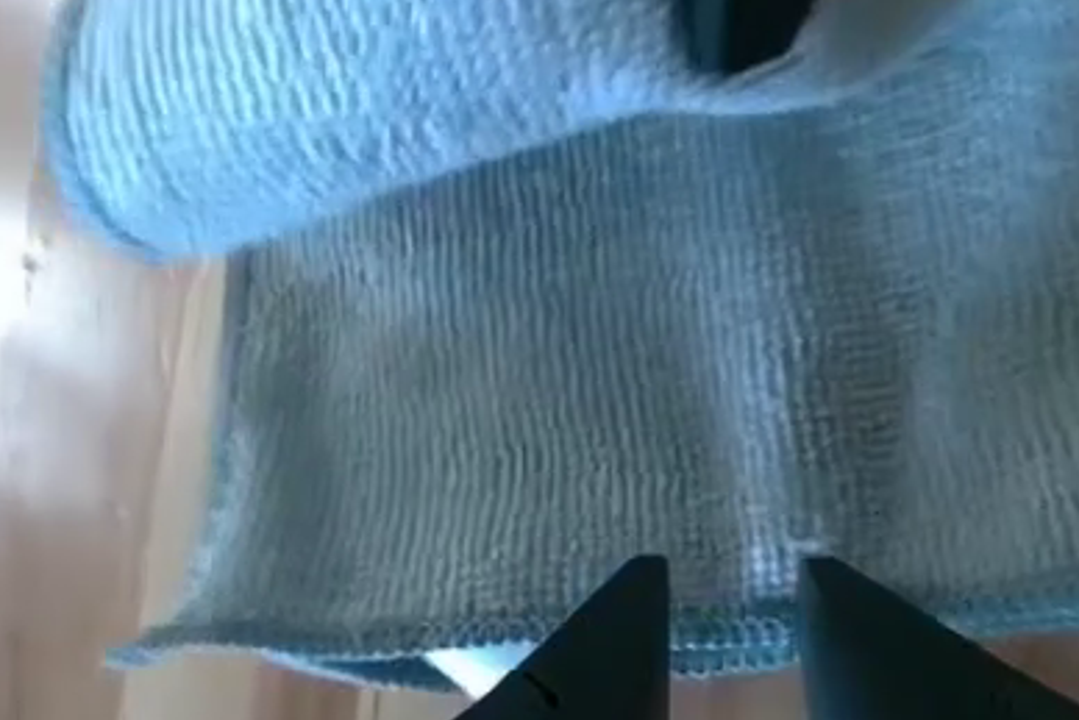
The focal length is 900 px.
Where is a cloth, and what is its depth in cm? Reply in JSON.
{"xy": [818, 307], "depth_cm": 12.8}
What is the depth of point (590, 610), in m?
0.087
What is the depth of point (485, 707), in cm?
6.8
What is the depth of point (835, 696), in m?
0.088
